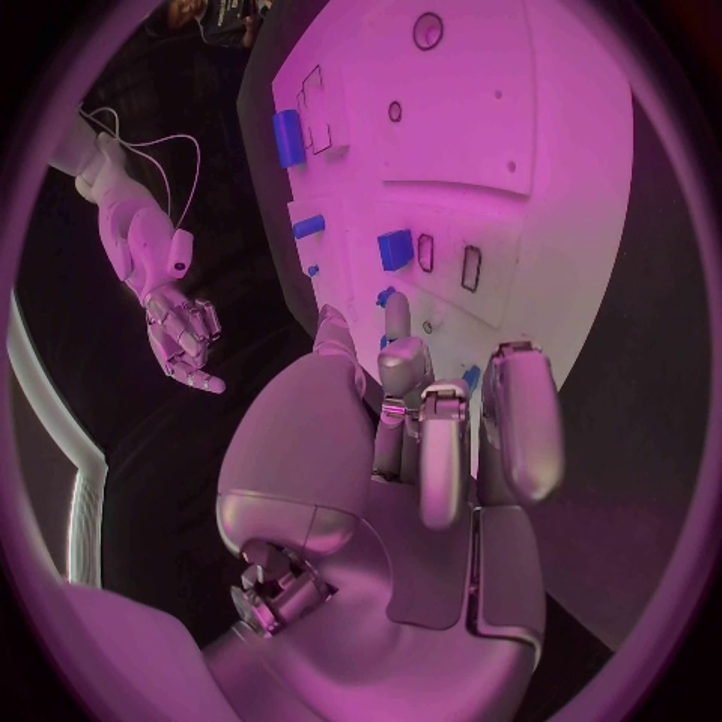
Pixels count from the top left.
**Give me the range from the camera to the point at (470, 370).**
15.2 cm

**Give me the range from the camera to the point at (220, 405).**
70.7 cm

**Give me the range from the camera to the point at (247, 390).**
74.1 cm

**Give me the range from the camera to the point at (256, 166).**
35.8 cm

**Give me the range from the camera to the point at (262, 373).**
78.3 cm

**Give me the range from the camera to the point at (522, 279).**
9.7 cm

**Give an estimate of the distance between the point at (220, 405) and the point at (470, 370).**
88.8 cm

